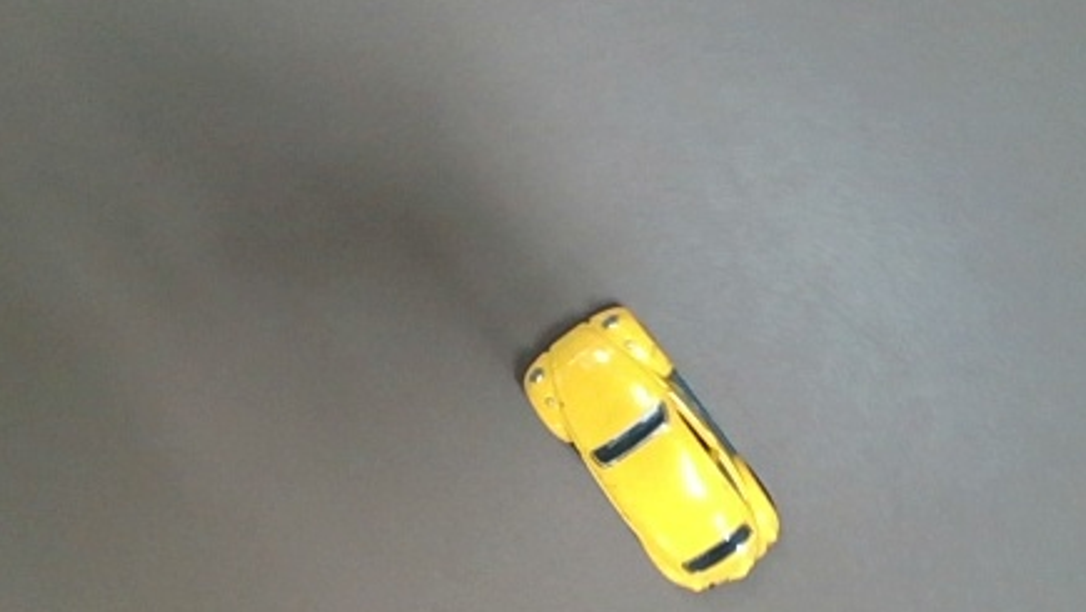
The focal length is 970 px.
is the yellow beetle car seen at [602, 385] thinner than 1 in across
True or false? false
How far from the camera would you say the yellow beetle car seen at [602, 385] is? 29.5 cm
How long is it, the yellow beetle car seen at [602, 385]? 9.5 cm
